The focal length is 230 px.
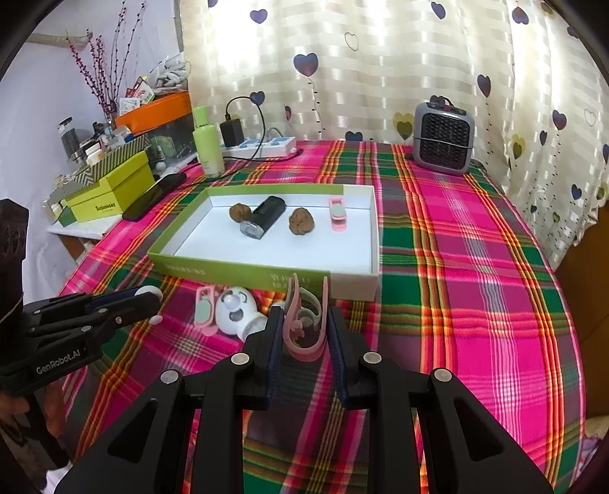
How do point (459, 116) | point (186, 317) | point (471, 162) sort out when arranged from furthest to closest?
point (471, 162) → point (459, 116) → point (186, 317)

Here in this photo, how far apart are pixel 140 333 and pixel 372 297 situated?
0.231m

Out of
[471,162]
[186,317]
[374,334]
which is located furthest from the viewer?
[471,162]

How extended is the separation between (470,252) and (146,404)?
300mm

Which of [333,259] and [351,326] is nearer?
[351,326]

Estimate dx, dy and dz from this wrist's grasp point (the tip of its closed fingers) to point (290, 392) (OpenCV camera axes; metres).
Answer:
(-0.010, 0.062, 0.018)

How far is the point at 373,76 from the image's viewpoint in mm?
429

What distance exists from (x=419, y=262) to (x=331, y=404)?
0.160 metres

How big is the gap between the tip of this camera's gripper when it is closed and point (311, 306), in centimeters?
1.2

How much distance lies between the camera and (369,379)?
6.8 cm

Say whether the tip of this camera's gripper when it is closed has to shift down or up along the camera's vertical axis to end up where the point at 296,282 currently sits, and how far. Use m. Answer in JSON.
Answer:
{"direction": "up", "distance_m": 0.021}

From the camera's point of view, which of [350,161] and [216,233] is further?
[350,161]

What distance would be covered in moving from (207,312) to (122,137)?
26.79 inches

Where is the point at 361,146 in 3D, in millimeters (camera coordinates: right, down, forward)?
(137, -257, 499)

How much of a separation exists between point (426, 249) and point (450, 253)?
30 millimetres

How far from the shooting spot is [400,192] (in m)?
0.323

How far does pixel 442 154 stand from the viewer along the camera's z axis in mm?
345

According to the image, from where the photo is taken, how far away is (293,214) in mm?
260

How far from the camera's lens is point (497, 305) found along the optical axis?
6.56 inches

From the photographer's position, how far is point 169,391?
54 mm

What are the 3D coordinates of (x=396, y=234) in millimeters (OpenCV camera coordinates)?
(109, -24, 256)

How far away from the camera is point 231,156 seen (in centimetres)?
48.6

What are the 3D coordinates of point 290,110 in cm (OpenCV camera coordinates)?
(-3.2, -38.5, 53.6)

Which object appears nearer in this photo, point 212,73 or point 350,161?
point 350,161

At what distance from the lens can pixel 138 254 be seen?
0.941 ft

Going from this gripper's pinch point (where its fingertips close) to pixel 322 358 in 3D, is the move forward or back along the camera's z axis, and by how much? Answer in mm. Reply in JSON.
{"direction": "forward", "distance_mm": 36}

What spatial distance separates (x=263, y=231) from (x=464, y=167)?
378mm
